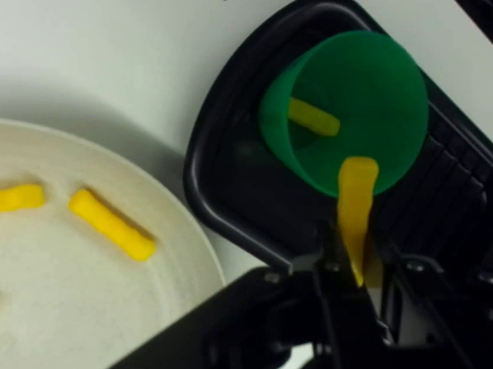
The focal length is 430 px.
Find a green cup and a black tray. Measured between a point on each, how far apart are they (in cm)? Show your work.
Green cup: at (355, 77), depth ≈ 24.1 cm
Black tray: at (449, 214), depth ≈ 32.6 cm
Difference across the image ≈ 12.0 cm
Depth difference = 32.6 − 24.1 = 8.5 cm
Straight-line distance = √(difference across the image² + depth difference²) = √(12.0² + 8.5²) = 14.7 cm
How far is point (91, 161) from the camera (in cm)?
22.2
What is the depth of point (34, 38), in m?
0.225
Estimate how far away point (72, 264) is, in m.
0.240
